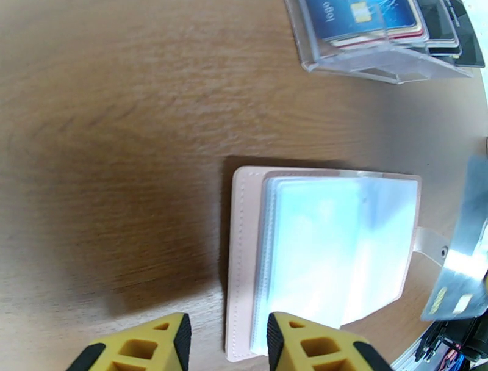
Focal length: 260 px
**To point the jaws dead-on at the blue card, how much should they move horizontally and vertically in the end effector's frame? I need it in cm.**
4.8 cm right, 11.6 cm up

**How far into the scene is the blue card, counting from the camera? I need it in cm.**
about 9.5 cm

